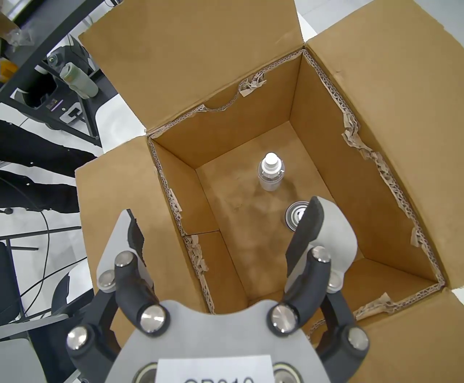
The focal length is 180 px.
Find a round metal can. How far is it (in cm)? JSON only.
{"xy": [293, 217], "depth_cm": 24.2}
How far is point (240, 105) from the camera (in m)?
0.26
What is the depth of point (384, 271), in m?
0.21
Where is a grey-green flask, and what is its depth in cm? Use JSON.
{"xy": [78, 81], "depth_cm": 74.8}
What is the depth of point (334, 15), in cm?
104.5
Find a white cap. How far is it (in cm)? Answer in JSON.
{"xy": [272, 162], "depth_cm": 23.5}
